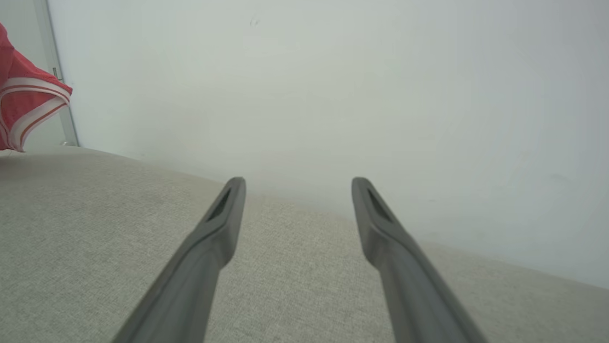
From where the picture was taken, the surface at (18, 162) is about 40.7 cm away.
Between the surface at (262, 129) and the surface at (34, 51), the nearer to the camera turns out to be the surface at (262, 129).
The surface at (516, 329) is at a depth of 21.7 cm.
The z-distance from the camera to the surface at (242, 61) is 54.0 cm.
